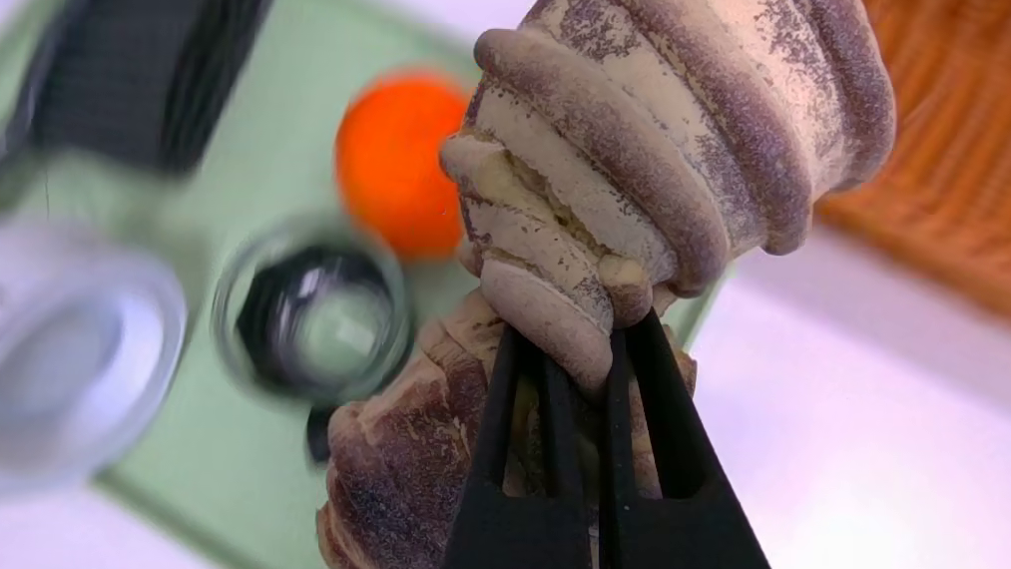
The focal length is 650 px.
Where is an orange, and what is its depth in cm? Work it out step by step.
Location: (405, 112)
Edge pixels: (394, 251), (405, 71)
Size in the image = √((405 − 394)² + (251 − 71)²) = 180 px
Real size ≈ 7.2 cm
Depth = focal length × real size / size in the image = 650 × 7.2 / 180 = 26.0 cm
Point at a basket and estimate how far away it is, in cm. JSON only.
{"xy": [1004, 205], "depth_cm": 30.4}
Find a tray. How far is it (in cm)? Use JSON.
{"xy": [215, 476], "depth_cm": 28.9}
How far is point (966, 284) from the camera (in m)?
0.295
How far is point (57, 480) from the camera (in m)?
0.253
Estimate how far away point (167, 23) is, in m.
0.287
